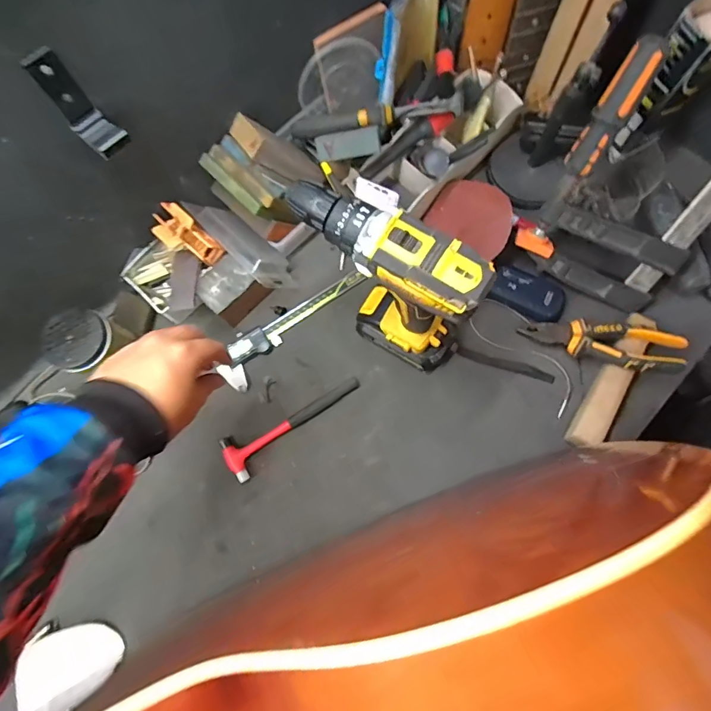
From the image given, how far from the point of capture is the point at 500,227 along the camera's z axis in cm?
50.7

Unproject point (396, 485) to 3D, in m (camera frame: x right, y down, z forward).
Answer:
(0.049, 0.154, 0.517)

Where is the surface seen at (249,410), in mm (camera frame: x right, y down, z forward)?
(-128, 67, 528)

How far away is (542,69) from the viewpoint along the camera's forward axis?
1.856 feet

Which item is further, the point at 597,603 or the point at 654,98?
the point at 654,98

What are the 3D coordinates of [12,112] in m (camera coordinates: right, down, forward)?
(-0.263, -0.187, 0.335)

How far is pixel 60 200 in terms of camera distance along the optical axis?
0.41 metres

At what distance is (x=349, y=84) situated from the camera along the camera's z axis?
1.813 ft

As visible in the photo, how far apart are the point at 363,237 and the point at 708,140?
55.5cm

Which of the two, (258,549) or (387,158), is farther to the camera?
(387,158)

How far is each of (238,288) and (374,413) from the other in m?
0.22

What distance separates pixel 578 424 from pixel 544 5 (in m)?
0.49

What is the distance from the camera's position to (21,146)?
355 millimetres

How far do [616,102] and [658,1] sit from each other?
0.23 metres

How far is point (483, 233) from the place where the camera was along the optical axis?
514 mm

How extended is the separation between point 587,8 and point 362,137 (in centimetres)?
28.5

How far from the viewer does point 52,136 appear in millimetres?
368

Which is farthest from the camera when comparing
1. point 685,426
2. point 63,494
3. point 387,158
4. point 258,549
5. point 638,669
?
point 685,426

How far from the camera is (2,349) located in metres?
0.49

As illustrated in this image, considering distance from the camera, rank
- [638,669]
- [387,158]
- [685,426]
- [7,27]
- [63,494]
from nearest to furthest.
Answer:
[638,669] → [63,494] → [7,27] → [387,158] → [685,426]

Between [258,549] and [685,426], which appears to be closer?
[258,549]

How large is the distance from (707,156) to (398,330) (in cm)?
50.7

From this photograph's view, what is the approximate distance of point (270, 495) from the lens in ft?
1.69
